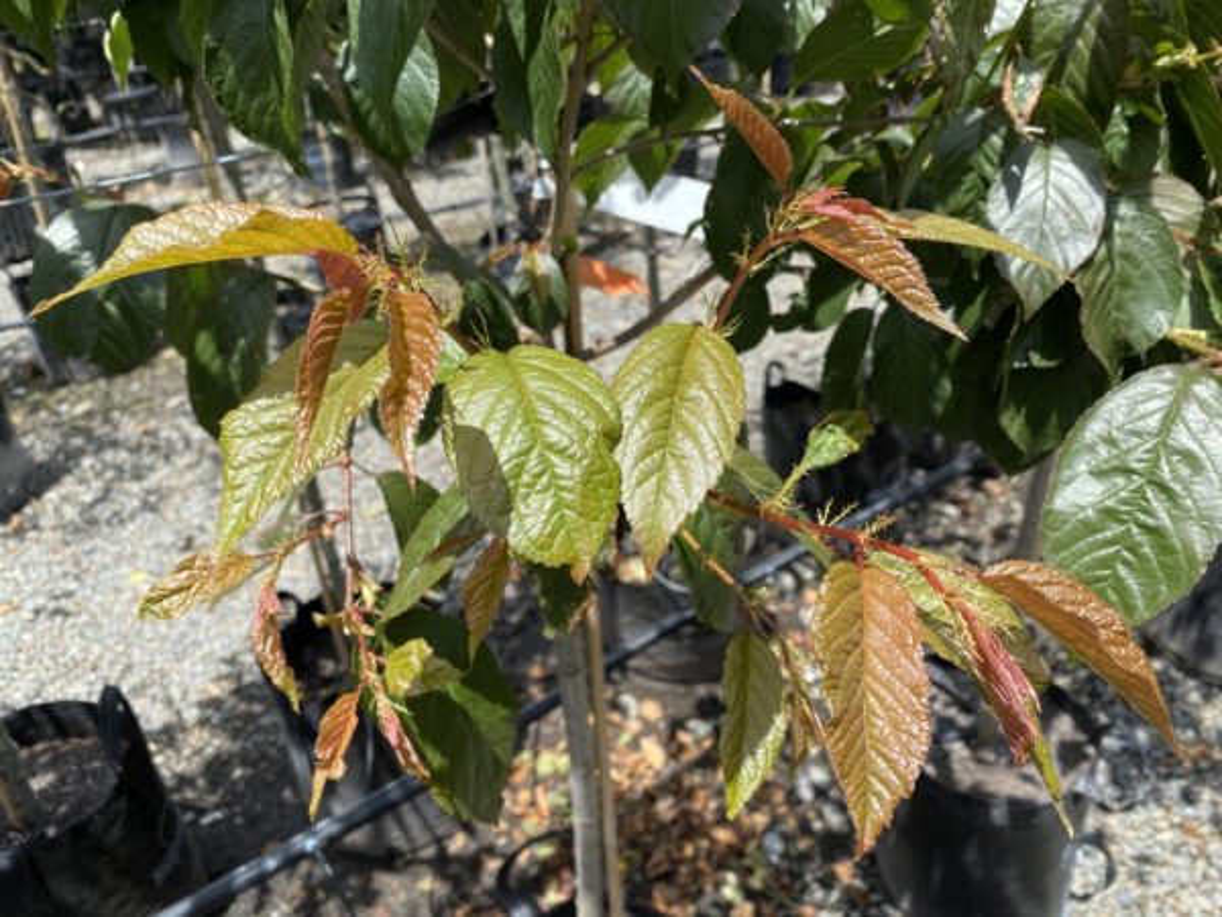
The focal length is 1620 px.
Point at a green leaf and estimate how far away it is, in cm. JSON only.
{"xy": [212, 239], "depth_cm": 52.4}
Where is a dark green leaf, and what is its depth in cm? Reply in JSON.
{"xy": [467, 738], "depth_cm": 72.5}
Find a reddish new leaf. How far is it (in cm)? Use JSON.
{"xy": [872, 693], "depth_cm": 52.7}
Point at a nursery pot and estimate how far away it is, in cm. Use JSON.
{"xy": [361, 750], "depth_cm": 135.9}
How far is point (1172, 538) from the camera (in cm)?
64.6
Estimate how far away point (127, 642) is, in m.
1.700
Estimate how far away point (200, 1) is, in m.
0.637
